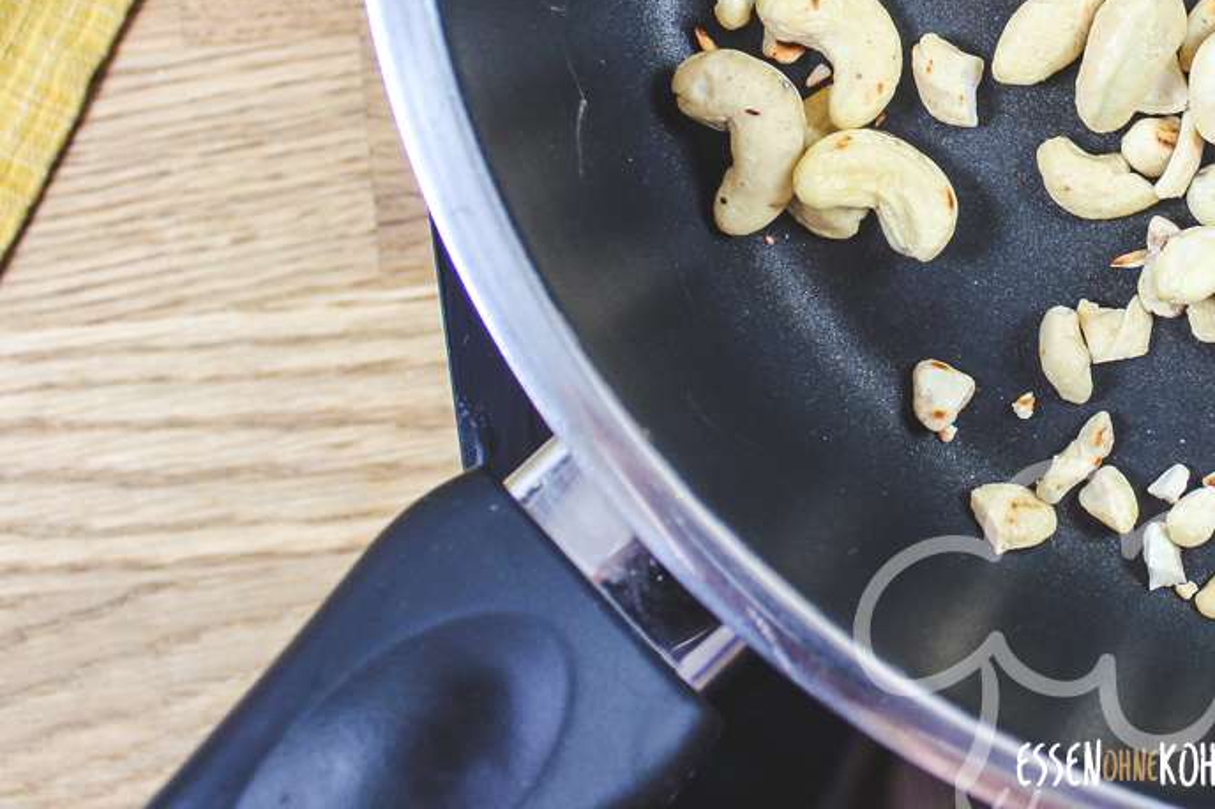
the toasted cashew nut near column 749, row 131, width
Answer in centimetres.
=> 1.5 cm
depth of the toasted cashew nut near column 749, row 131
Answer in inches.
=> 13.1 in
